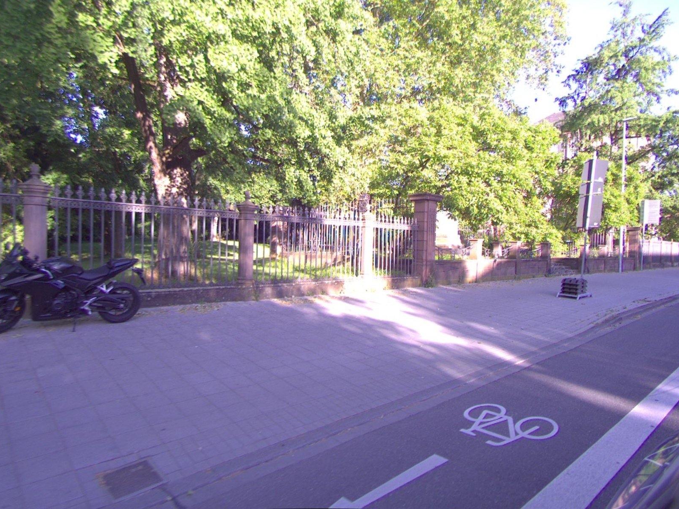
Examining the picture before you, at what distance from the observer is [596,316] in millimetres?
9091

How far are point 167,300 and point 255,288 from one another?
1.79 meters

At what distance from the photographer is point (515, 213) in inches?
558

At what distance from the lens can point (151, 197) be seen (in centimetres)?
737

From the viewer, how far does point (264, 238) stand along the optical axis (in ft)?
29.5

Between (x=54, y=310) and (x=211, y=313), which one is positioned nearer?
(x=54, y=310)

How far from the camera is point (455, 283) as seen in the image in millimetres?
13390

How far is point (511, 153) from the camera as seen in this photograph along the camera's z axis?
14347mm

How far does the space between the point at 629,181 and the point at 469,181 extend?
18.4 m

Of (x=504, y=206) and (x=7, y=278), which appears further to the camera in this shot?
(x=504, y=206)

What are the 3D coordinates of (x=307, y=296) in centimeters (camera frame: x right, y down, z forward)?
(-73, 91, 943)

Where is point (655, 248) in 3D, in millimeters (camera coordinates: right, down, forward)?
(22456, -420, 31105)

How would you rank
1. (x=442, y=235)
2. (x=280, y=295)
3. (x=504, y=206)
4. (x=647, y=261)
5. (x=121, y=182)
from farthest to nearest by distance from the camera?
(x=647, y=261) > (x=442, y=235) > (x=121, y=182) > (x=504, y=206) > (x=280, y=295)

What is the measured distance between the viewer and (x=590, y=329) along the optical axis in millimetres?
8141

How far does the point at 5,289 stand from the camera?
5.07 m

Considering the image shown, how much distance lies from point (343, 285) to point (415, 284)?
2.91 metres

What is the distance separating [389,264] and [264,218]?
5.96 metres

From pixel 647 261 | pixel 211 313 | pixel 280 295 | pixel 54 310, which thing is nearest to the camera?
pixel 54 310

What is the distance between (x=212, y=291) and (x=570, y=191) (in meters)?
27.5

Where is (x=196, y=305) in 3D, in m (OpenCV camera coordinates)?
(-2.60, 0.90, 7.57)

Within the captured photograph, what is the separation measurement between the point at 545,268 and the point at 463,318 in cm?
1229

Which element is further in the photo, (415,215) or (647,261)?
(647,261)

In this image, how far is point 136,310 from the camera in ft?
20.8
